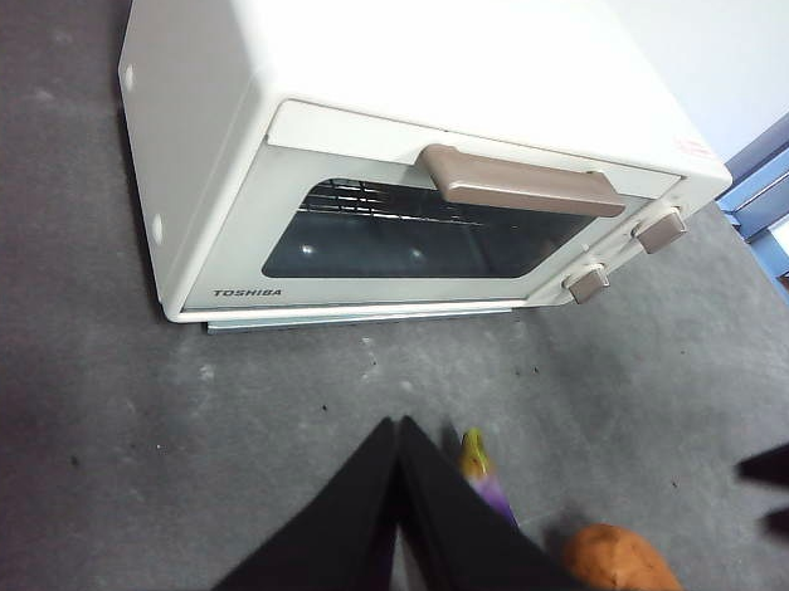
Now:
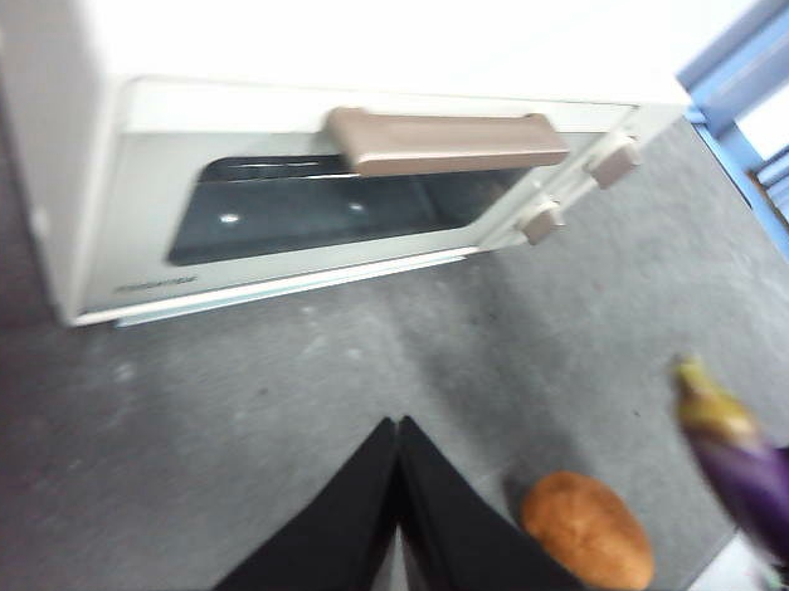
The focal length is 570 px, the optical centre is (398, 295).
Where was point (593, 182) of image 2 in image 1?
[640, 247]
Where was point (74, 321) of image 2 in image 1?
[175, 318]
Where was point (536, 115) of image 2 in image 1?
[596, 172]
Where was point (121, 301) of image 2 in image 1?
[216, 304]
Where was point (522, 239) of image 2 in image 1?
[569, 298]
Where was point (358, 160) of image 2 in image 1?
[449, 186]
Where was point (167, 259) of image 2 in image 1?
[263, 269]
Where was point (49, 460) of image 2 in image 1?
[136, 440]
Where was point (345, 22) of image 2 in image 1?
[447, 77]
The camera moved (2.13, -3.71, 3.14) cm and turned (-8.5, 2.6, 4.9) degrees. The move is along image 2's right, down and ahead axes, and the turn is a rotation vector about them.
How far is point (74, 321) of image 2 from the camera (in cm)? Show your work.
Match in image 1: (175, 318)
Lens distortion: small
Corrected for the turn = (175, 318) rotated by (8.5, -2.6, -4.9) degrees = (143, 253)
Shift in x = 143 - 74 = 69 px
Pixels from centre = 143 - 398 = -255 px
Depth = (focal length × move right - pixels from centre × move ahead) / shift = (570 × 2.13 - (-255) × 3.14) / 69 = (1214.1 - (-800.7)) / 69 = 2014.8 / 69 = 29.2 cm
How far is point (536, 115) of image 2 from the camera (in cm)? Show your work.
Match in image 1: (596, 172)
Lens distortion: small
Corrected for the turn = (596, 172) rotated by (8.5, -2.6, -4.9) degrees = (561, 66)
Shift in y = 66 - 115 = -49 px
Pixels from centre = 66 - 295 = -229 px
Depth = (focal length × move down - pixels from centre × move ahead) / shift = (570 × (-3.71) - (-229) × 3.14) / (-49) = (-2114.7 - (-719.06)) / (-49) = -1395.64 / (-49) = 28.5 cm
